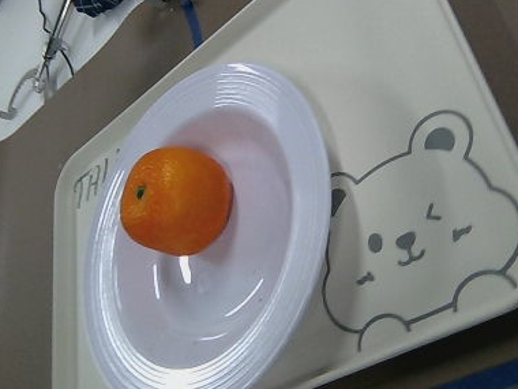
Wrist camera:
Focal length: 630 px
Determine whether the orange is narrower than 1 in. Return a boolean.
false
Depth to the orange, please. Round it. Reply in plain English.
Seen from the camera, the orange lies at a depth of 15 in.
